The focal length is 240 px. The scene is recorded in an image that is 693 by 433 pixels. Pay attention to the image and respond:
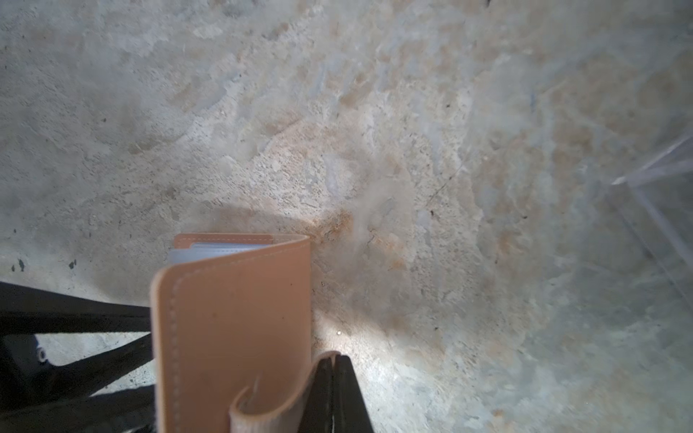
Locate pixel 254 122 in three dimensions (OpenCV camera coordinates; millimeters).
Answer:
(-46, -56, 136)

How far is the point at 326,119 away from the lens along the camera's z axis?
0.129 m

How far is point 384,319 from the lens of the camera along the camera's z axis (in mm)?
130

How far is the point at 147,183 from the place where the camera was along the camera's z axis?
0.152m

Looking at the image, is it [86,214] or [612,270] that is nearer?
[612,270]

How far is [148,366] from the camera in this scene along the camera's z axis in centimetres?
16.2

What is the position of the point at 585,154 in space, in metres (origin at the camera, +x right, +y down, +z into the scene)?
(0.111, -0.031, 0.108)

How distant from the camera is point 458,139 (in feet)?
0.385

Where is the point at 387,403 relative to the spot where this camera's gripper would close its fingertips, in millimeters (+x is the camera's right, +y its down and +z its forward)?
(28, 38, 38)

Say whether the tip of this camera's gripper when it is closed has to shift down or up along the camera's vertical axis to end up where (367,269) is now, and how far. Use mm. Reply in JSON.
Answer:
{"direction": "up", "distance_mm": 31}

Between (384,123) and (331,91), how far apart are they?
3.2cm

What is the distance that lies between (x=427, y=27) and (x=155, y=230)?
18.6 cm

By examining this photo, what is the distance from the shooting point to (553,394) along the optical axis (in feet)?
0.386

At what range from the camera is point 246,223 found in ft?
0.465

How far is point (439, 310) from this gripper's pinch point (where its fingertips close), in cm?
6.1

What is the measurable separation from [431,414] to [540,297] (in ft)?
0.257

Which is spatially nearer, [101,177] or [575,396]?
[575,396]

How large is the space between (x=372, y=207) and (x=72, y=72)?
20.9 cm

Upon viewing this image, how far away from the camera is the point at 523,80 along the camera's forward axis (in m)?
0.110

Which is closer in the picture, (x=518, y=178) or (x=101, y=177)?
(x=518, y=178)

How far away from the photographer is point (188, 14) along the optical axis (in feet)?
0.455

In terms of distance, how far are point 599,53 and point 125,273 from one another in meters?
0.277

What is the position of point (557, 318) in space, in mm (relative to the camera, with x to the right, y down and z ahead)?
(105, 39, 115)

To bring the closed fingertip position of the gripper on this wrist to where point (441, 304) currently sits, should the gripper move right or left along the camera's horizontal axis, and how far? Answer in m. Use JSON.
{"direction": "right", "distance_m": 0.053}

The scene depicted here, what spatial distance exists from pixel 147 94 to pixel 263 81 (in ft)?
0.250
